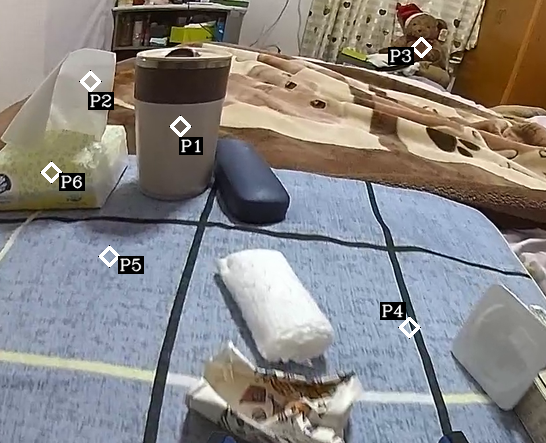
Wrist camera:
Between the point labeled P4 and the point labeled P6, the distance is 12.9 inches.
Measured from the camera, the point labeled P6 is 13.0 inches away.
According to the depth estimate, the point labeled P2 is 13.2 inches from the camera.
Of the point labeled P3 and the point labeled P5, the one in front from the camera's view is the point labeled P5.
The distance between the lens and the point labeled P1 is 13.7 inches.
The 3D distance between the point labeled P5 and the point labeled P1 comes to 5.1 inches.
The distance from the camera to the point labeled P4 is 10.4 inches.
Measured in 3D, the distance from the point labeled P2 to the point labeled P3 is 98.3 inches.
